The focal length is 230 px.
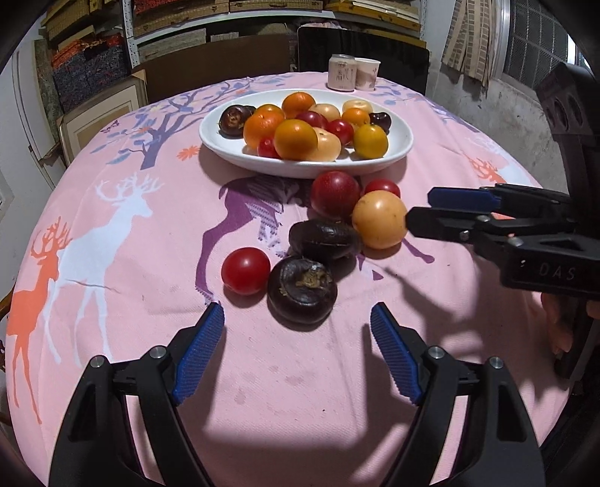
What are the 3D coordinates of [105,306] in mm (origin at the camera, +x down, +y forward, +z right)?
(45, 125, -144)

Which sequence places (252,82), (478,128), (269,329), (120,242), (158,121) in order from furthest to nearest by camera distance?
(478,128)
(252,82)
(158,121)
(120,242)
(269,329)

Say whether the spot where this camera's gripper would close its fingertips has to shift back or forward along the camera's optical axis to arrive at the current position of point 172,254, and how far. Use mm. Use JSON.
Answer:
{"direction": "forward", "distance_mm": 30}

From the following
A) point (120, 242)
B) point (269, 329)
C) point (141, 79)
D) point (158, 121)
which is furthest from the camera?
point (141, 79)

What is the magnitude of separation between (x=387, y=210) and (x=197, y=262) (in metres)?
0.139

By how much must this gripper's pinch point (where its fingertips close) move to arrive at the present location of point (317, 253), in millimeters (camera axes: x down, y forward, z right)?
(-31, 3, 12)

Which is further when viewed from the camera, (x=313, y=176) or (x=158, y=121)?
(x=158, y=121)

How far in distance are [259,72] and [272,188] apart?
125.9cm

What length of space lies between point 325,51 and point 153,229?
1.358m

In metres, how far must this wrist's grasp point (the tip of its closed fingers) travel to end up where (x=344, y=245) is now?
0.045

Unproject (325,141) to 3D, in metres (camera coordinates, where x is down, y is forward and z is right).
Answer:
(-0.095, 0.191, 0.026)

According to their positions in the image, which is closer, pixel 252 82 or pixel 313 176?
pixel 313 176

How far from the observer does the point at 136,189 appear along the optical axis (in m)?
0.212

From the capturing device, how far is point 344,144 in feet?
0.694

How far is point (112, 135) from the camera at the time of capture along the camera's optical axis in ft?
1.103

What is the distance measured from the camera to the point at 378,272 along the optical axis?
0.153m

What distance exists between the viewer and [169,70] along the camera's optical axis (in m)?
0.824

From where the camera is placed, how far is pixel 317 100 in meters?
0.321

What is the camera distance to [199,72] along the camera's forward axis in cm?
90.5

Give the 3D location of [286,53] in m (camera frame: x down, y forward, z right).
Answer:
(-1.105, 0.971, -0.057)

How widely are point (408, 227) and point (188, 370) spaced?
0.132 metres

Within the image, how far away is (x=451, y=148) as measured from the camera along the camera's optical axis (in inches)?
10.28

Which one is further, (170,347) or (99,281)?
(99,281)

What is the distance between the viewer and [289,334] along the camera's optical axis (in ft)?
0.418

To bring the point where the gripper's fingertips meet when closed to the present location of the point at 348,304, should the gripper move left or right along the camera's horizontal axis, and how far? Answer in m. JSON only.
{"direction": "right", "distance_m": 0.033}

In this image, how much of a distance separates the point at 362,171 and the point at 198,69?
1288 millimetres

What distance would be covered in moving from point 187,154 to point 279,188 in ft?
0.474
